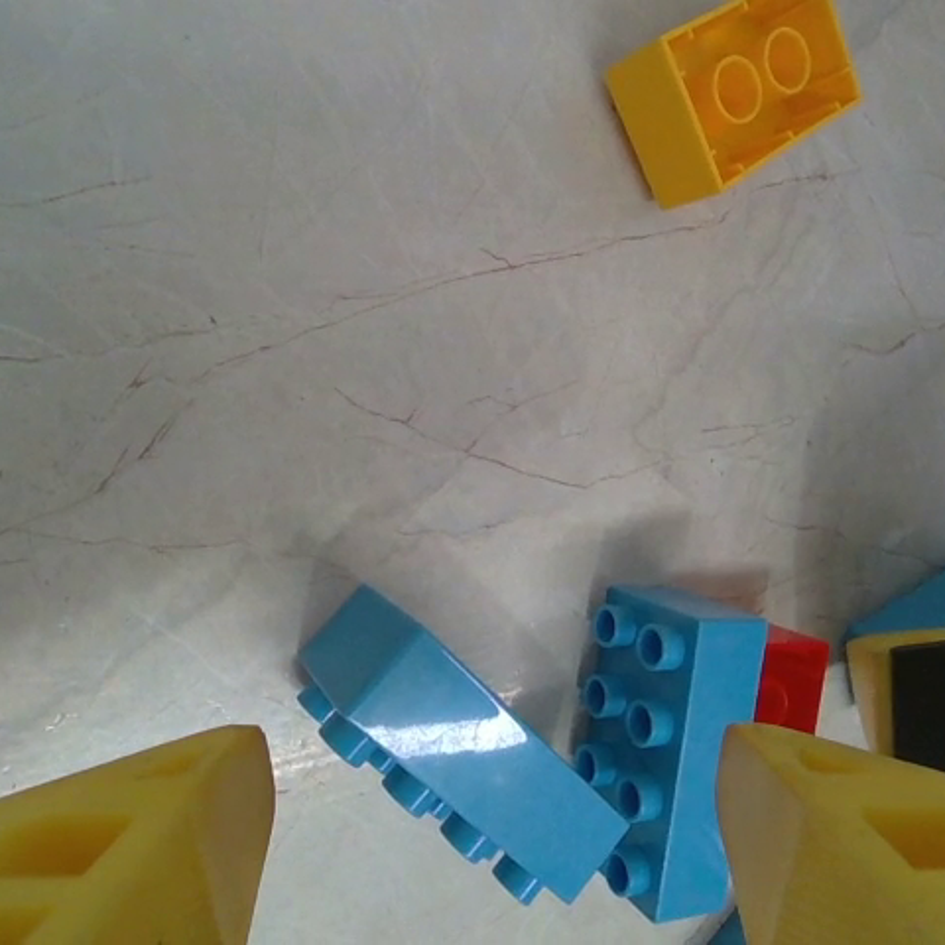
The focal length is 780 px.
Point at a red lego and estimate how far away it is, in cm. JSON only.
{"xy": [794, 670], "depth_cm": 18.0}
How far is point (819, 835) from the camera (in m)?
0.066
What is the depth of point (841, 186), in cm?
20.2
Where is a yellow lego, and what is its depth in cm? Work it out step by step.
Location: (745, 79)
Endpoints: (632, 143), (844, 37)
Size in the image = √((844 − 632)² + (143 − 37)²) = 237 px
Actual size ≈ 5.2 cm
Distance from the camera = focal length × actual size ÷ size in the image = 780 × 5.2 ÷ 237 = 17.1 cm
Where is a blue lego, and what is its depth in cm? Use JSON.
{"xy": [400, 707], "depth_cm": 12.5}
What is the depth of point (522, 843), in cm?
13.9
